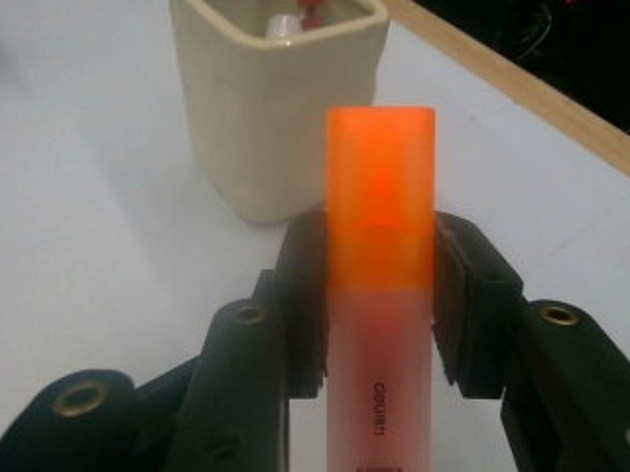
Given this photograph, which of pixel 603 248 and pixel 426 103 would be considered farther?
pixel 426 103

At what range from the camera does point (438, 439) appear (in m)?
0.18

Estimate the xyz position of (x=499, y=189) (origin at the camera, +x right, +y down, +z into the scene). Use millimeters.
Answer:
(126, -32, 284)

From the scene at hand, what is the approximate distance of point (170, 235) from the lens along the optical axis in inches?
9.23

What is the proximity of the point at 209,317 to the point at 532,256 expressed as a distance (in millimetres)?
187

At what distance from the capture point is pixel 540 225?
10.51 inches

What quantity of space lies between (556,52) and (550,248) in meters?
1.87

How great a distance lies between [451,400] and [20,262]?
214 millimetres

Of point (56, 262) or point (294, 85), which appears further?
point (56, 262)

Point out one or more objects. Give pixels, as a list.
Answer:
- orange translucent highlighter (380,227)

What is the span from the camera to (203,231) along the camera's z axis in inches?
9.38

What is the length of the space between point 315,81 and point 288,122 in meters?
0.02

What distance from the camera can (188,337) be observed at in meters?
0.20

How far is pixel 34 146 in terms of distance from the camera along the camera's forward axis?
27.0cm

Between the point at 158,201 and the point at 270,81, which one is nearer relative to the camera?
the point at 270,81

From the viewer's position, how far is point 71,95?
0.31m

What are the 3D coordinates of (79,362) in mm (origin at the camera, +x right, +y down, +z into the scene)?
(-99, 54, 186)

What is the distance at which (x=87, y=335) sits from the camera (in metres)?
0.19
